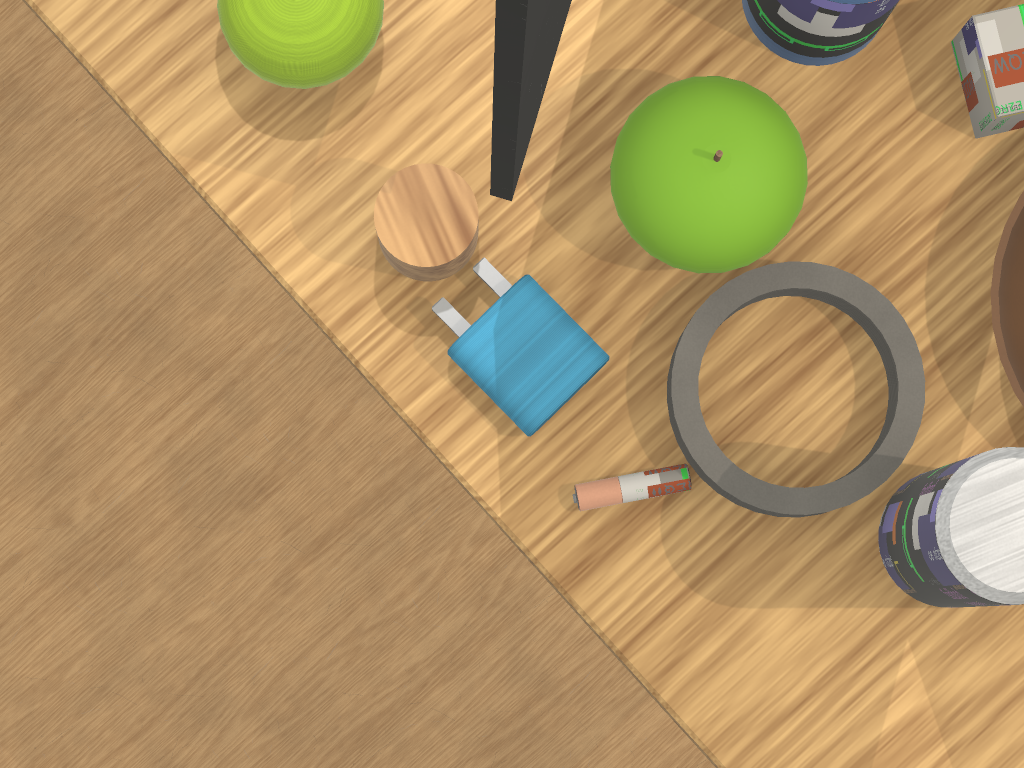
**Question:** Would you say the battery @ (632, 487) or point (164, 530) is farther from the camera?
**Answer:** point (164, 530)

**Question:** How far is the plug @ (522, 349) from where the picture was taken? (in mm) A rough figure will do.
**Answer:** approximately 988mm

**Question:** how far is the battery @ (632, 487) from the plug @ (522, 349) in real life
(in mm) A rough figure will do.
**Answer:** approximately 68mm

